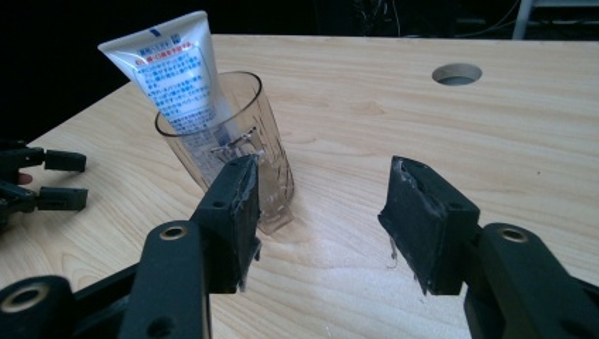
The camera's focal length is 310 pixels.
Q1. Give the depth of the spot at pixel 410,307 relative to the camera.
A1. 178 mm

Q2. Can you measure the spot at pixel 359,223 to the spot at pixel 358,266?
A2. 34 mm

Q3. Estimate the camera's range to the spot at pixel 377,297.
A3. 186 mm

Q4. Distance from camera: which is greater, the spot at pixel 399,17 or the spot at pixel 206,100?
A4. the spot at pixel 399,17

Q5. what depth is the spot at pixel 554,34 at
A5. 1529 mm

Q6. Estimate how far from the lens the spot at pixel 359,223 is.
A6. 228 mm

